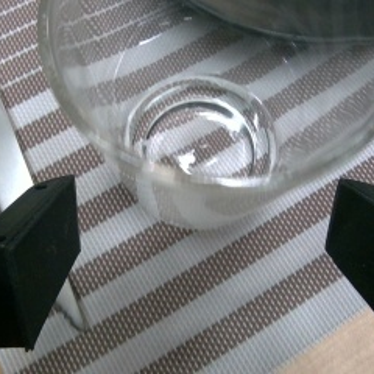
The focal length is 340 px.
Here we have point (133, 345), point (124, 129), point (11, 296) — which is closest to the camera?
point (11, 296)

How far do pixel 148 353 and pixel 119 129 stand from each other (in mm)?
91

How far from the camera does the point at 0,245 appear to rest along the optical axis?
62mm

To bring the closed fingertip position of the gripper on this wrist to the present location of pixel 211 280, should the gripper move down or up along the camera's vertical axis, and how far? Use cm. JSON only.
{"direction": "down", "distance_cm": 2.9}

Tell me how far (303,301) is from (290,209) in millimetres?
36

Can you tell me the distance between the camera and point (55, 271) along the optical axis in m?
0.080

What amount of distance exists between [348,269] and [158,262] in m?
0.071

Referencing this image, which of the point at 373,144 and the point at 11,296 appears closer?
the point at 11,296

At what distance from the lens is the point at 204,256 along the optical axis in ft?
0.446

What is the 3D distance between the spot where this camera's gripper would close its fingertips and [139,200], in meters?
0.029

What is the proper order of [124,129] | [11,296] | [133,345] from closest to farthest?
1. [11,296]
2. [133,345]
3. [124,129]

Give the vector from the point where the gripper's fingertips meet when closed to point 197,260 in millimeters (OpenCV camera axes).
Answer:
(-1, 22, 22)

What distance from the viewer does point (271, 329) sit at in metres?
0.130

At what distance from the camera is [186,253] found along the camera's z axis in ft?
0.447

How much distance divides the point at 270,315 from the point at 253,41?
12.2 cm

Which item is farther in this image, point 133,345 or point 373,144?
point 373,144

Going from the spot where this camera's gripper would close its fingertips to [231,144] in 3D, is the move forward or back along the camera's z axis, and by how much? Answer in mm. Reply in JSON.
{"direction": "forward", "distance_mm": 34}

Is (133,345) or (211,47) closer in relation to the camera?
(133,345)

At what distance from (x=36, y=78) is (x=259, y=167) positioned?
109 mm

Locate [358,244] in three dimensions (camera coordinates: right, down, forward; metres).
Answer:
(0.042, 0.014, 0.085)

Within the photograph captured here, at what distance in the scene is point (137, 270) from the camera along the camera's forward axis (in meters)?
0.134

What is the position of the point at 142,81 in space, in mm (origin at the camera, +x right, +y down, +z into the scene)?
(-20, -48, 154)

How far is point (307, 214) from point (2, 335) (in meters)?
0.116

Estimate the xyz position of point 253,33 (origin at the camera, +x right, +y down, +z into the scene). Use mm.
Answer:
(27, -63, 141)

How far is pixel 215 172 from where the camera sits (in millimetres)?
144

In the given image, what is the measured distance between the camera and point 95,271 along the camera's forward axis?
0.437ft

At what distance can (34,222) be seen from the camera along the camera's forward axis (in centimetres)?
7.1
